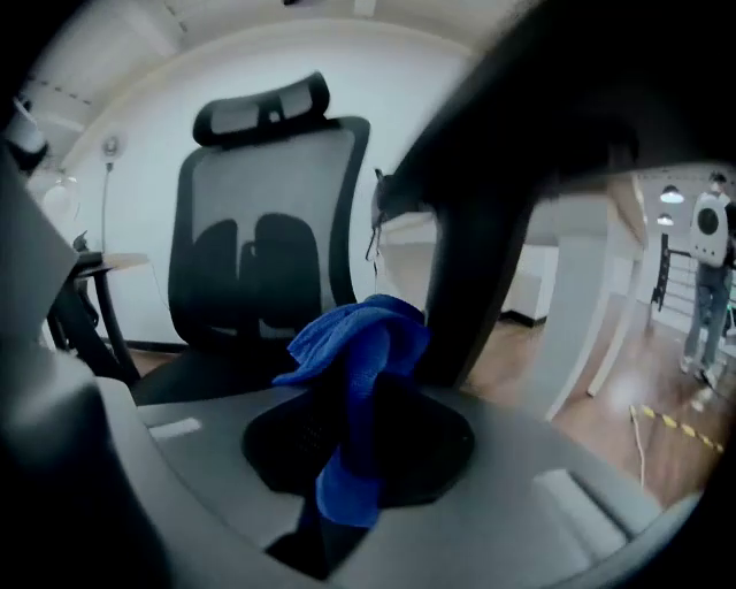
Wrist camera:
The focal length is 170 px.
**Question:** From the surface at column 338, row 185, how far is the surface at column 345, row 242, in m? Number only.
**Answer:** 0.112

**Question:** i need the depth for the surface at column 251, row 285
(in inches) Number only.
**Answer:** 10.8

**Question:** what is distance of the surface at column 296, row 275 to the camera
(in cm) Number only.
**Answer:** 28.2

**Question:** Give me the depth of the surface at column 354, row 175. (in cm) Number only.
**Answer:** 29.3

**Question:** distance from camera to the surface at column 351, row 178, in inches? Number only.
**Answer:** 11.5

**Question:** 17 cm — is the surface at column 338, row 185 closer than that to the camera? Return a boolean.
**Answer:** False

